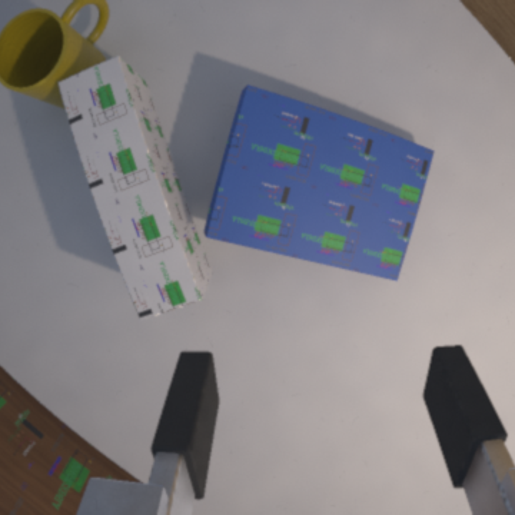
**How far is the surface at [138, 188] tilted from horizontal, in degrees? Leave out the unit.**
0

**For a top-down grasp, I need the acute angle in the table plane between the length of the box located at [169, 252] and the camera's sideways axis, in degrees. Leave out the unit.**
71

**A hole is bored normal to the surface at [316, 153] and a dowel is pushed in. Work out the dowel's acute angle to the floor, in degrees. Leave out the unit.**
80

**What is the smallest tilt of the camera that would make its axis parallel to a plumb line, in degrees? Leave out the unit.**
10

